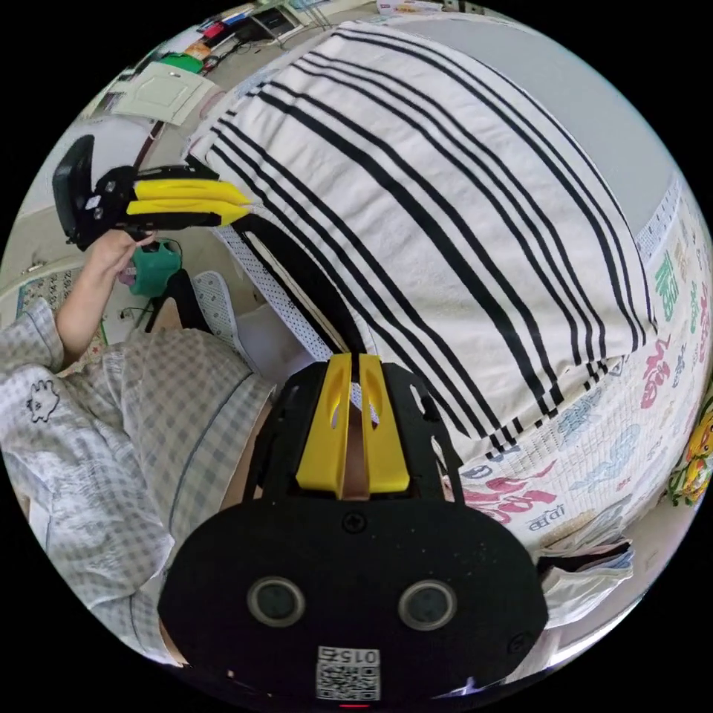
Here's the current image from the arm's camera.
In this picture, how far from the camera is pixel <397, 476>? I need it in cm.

6.1 cm

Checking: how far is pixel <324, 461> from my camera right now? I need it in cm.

6.6 cm

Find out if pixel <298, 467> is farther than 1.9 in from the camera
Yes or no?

Yes

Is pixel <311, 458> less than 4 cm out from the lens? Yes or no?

No

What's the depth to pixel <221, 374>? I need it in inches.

10.8 in

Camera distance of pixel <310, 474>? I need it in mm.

62 mm

